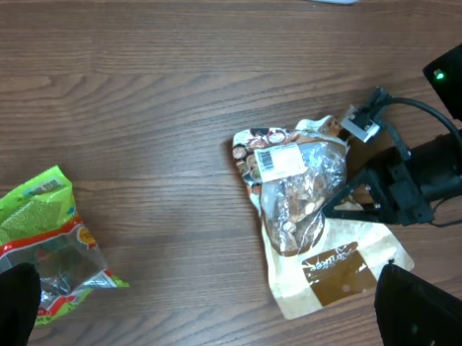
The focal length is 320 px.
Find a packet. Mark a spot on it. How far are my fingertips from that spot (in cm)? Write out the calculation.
Where the fingertips would meet: at (200, 282), depth ≈ 9.5 cm
Packet: at (328, 253), depth ≈ 40.4 cm
Ahead = object depth − fingertip depth = 40.4 − 9.5 = 30.9 cm
Right of the fingertips ≈ 15.8 cm
Down from the fingertips ≈ 7.3 cm
Distance = √(ahead² + right² + down²) = √(30.9² + 15.8² + 7.3²) = 35.5 cm
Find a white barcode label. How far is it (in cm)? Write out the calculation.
Pixel: (279, 159)
Edge pixels: (257, 166), (302, 156)
Size in pixels = √((302 − 257)² + (166 − 156)²) = 46 px
True size ≈ 5.3 cm
Depth = focal length × true size ÷ size in pixels = 320 × 5.3 ÷ 46 = 36.9 cm
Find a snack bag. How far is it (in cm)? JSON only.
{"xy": [30, 231], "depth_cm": 30.8}
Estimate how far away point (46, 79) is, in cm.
36.6
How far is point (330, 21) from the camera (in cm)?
42.2
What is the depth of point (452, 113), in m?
0.298
